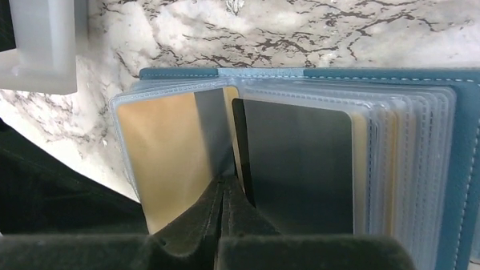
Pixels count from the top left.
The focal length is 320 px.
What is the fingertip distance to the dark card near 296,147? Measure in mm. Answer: Approx. 51 millimeters.
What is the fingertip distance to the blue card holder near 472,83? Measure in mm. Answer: Approx. 101 millimeters.
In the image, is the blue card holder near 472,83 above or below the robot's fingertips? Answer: Above.
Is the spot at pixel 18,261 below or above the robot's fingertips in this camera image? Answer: Below.
